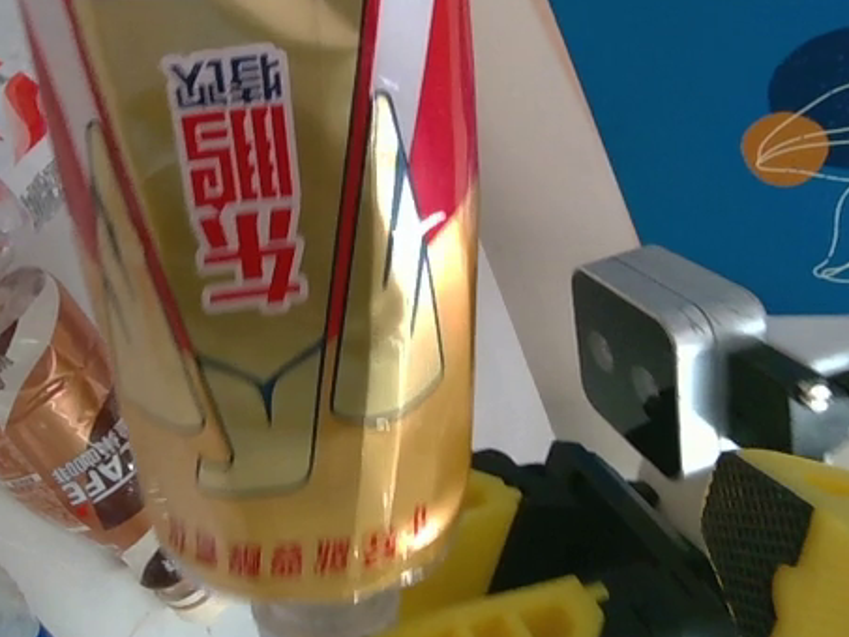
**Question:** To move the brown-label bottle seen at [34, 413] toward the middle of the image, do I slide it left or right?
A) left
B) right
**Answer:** B

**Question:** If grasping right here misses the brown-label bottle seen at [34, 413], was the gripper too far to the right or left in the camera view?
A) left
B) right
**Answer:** B

